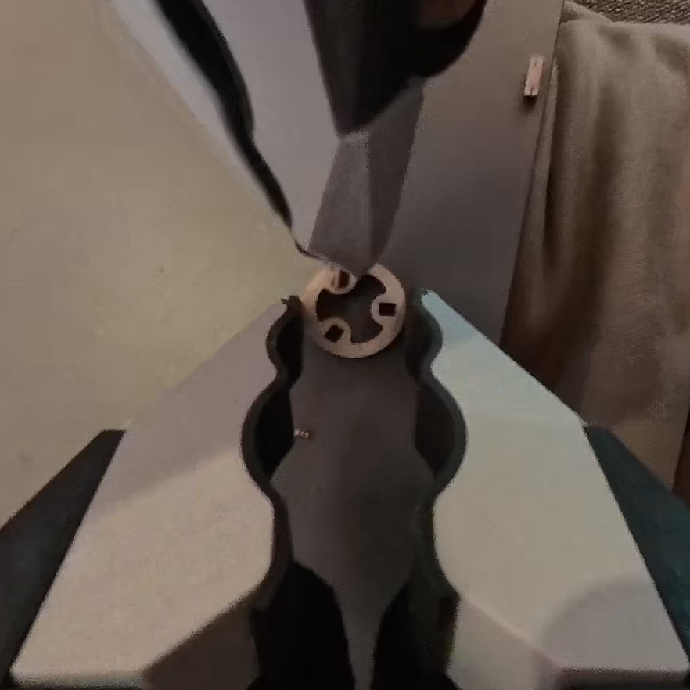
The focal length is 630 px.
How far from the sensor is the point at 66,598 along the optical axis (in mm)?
70

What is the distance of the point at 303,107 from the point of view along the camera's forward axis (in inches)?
3.41

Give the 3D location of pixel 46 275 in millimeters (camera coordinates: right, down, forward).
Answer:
(-78, -18, 168)

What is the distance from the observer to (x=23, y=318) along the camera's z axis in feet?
0.546

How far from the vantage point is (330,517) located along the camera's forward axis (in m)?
0.146

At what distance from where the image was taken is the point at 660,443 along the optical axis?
15.0 centimetres

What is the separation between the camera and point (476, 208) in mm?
157

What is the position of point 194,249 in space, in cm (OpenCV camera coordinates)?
(-3.9, -2.5, 16.5)

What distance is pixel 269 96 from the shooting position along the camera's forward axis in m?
0.091

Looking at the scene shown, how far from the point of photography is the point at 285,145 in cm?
9.9

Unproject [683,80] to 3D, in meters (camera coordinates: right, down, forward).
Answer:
(0.097, -0.075, 0.181)

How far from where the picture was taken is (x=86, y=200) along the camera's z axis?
6.76 inches
